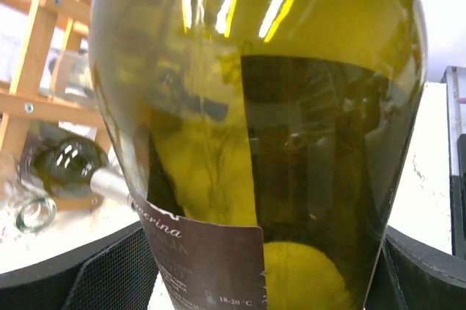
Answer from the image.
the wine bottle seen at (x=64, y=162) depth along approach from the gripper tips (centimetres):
15
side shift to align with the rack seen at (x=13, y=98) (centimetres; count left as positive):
+23
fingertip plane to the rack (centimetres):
16
